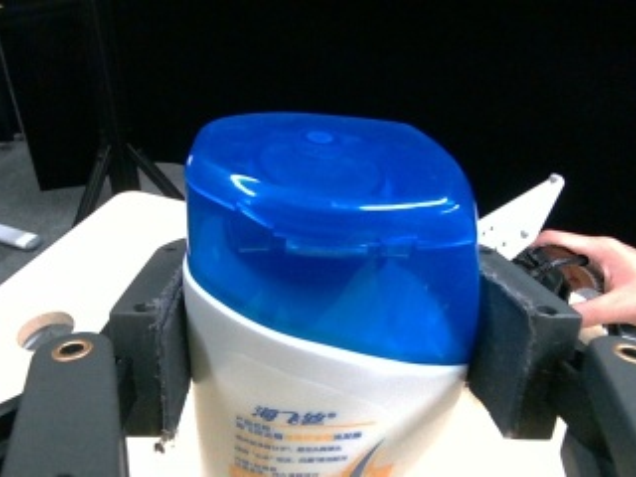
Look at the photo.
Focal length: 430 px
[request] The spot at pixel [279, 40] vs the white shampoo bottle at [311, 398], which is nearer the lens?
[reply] The white shampoo bottle at [311, 398].
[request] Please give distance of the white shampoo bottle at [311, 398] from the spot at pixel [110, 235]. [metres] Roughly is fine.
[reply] 0.49 m.
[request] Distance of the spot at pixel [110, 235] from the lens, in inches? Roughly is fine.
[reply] 19 in.
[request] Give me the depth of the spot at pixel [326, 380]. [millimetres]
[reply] 71 mm.
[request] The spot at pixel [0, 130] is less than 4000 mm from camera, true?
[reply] Yes.
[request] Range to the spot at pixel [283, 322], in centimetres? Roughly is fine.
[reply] 7 cm.
